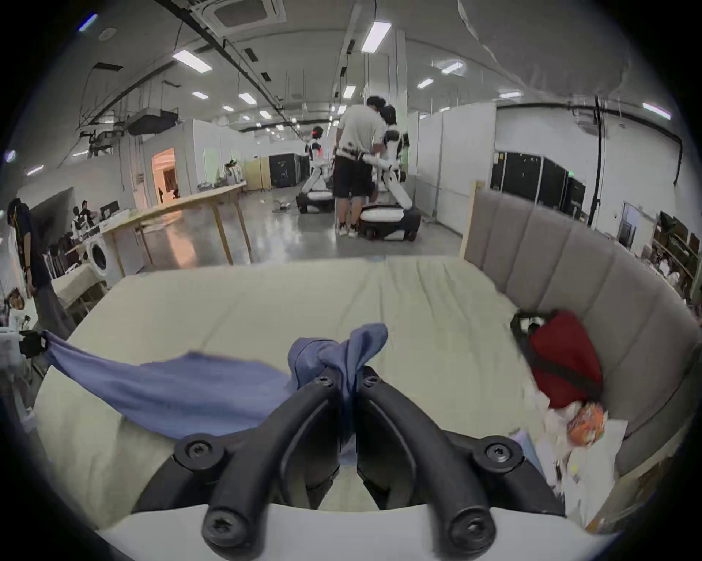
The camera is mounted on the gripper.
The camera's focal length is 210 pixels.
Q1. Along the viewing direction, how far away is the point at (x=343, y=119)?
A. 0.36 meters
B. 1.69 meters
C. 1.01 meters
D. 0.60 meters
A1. B

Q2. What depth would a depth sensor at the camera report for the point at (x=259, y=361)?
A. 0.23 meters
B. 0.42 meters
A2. B

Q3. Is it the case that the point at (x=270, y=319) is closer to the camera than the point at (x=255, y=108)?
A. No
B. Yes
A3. B

